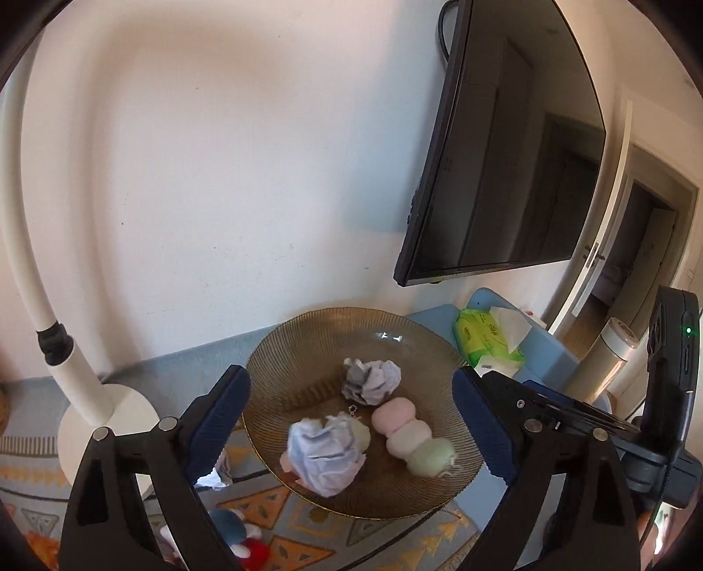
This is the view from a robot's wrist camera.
What's the depth to the spot at (x=455, y=411), in inches?
It's about 11.4 in away.
What's the depth to the spot at (x=242, y=212), in inches?
It's about 9.7 in away.
What's the depth to the spot at (x=246, y=179), in inches?
It's about 9.0 in away.
What's the depth to the spot at (x=184, y=405), in inches?
It's about 10.1 in away.
What's the depth to the spot at (x=400, y=210), in inches?
It's about 13.9 in away.
What's the depth to the spot at (x=369, y=454), in inches?
It's about 10.3 in away.
distance from camera to the spot at (x=255, y=253), in inches?
Around 11.0 in.
